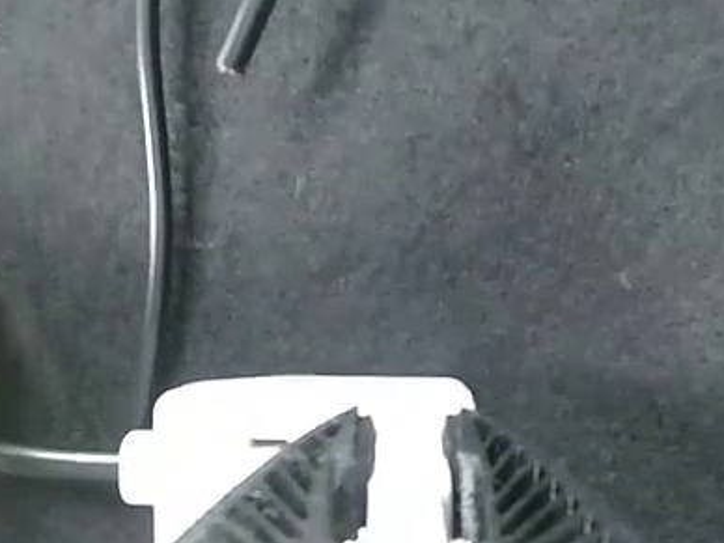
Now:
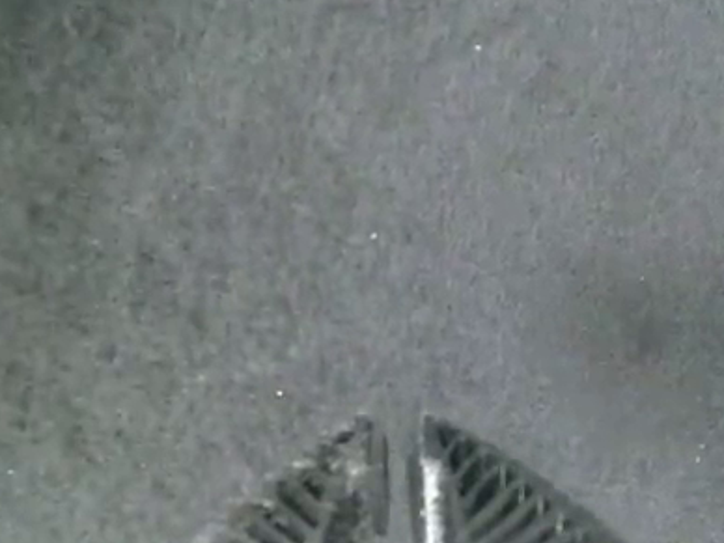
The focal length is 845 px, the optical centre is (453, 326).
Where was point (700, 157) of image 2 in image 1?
out of view
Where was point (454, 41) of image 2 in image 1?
out of view
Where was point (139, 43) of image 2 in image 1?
out of view
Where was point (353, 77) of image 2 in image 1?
out of view
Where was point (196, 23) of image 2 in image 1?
out of view
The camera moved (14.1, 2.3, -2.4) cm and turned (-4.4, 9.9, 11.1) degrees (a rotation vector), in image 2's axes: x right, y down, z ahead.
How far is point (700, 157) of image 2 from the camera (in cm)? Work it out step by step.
Same point in image 1: out of view, so can't triangulate
Depth by eye ≈ 17.3 cm
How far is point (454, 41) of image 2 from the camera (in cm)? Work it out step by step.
Same point in image 1: out of view, so can't triangulate
Depth by eye ≈ 16.6 cm
